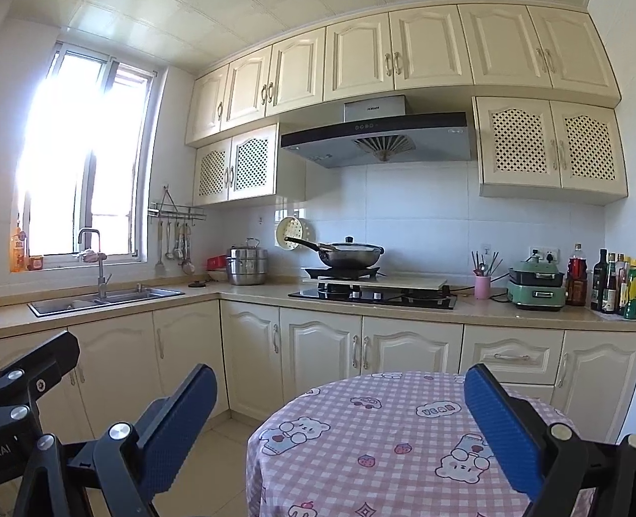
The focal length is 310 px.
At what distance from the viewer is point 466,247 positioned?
155.4 centimetres

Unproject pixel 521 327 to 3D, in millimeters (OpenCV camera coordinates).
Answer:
(742, 243, 936)

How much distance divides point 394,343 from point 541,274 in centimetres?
66.3

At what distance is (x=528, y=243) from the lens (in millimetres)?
1381

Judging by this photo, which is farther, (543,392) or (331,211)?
(331,211)

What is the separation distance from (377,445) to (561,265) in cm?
150.2

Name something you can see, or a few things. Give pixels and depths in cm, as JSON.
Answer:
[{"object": "tabletop", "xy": [391, 459], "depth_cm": 39.1}, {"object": "tablecloth", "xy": [371, 475], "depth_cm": 35.6}]

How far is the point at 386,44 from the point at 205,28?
43.64 inches

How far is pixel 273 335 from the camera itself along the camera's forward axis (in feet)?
4.82

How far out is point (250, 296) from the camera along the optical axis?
4.998ft

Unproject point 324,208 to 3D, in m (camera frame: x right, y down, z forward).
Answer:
(0.042, -0.319, 1.976)

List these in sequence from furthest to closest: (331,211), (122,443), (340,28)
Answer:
(331,211) > (340,28) > (122,443)

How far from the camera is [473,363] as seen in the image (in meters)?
1.02

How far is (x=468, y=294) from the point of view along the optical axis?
4.896ft

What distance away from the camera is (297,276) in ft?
6.79

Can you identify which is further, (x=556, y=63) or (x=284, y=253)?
(x=284, y=253)

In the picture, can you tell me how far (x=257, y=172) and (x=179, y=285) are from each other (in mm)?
891

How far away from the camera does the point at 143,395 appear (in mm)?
1168
